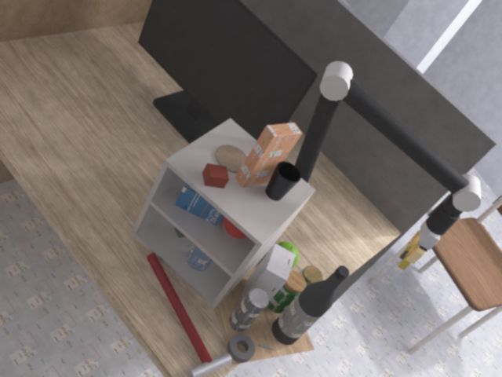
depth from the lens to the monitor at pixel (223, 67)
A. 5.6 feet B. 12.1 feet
A
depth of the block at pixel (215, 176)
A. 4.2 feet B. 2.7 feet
A
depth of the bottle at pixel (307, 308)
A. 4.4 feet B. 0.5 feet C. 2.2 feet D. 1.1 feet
A
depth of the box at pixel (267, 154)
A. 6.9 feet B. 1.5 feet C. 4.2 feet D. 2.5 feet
C
